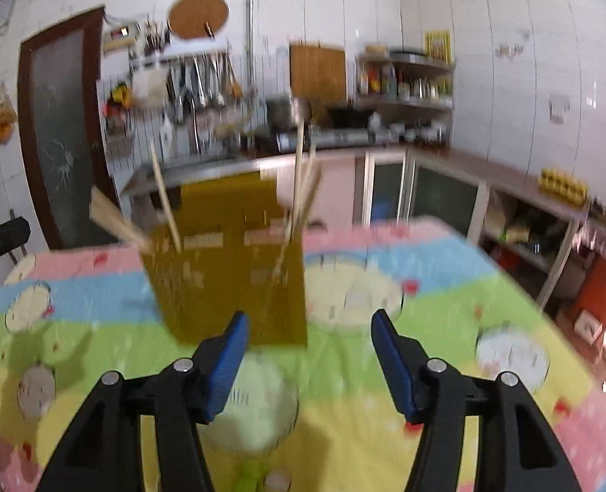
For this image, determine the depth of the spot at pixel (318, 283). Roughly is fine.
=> The picture puts the spot at pixel (318, 283) at a depth of 35cm.
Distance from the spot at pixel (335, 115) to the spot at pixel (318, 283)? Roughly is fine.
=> In the real scene, the spot at pixel (318, 283) and the spot at pixel (335, 115) are separated by 133cm, point to point.
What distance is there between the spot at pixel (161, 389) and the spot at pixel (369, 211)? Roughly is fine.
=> Measured in 3D, the distance from the spot at pixel (161, 389) to the spot at pixel (369, 211) is 153cm.
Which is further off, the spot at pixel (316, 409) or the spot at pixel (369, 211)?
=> Comparing the spot at pixel (369, 211) and the spot at pixel (316, 409), the more distant object is the spot at pixel (369, 211).
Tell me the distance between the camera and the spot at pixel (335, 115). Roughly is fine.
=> The spot at pixel (335, 115) sits 139cm from the camera.
